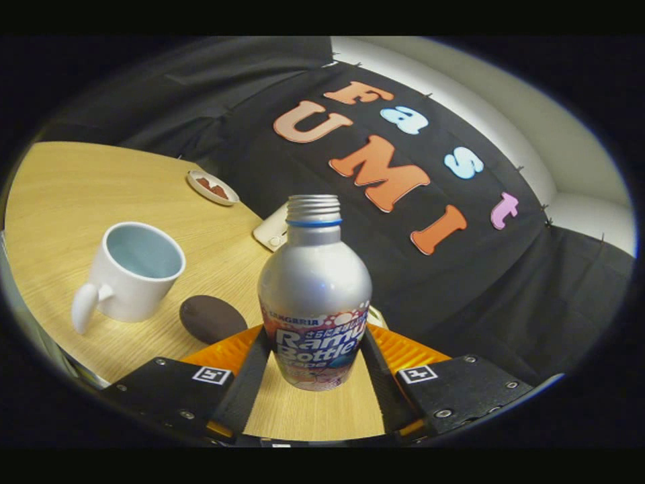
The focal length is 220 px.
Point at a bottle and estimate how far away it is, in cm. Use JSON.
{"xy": [314, 279], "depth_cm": 10.4}
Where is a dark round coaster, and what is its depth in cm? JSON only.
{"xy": [212, 320], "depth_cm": 27.1}
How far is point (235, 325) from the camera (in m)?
0.297
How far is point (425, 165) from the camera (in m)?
0.811
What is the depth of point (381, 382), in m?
0.082
